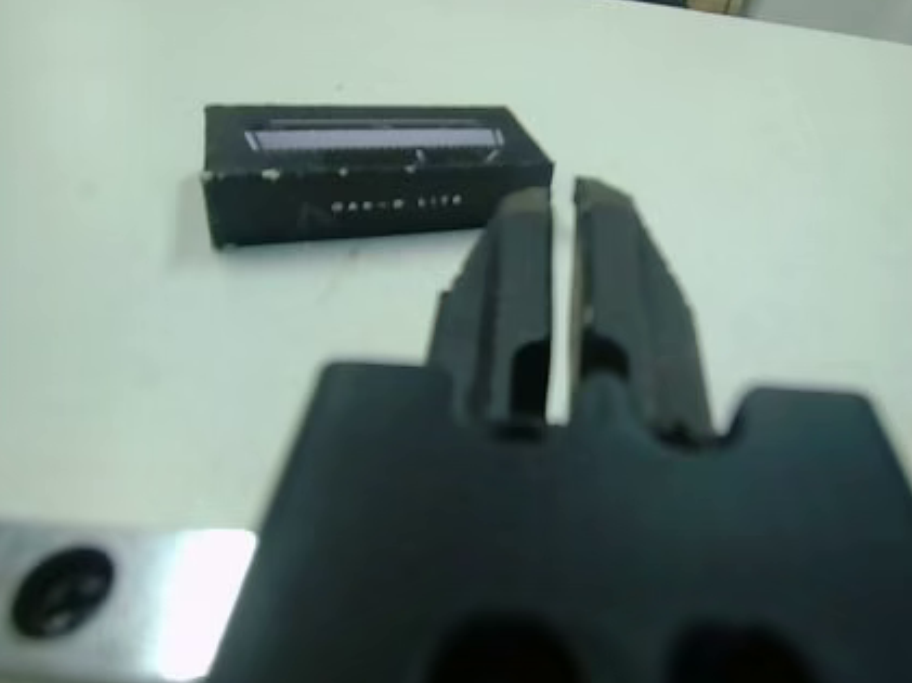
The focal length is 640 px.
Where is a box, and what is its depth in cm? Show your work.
Position in the image: (291, 172)
Opposite edges: (202, 176), (551, 176)
Apparent size = 551 - 202 = 349 px
Real size: about 10.9 cm
Distance from the camera = focal length * real size / apparent size = 640 * 10.9 / 349 = 20.0 cm
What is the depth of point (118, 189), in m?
0.21
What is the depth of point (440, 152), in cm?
21.7
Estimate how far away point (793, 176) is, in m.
0.32
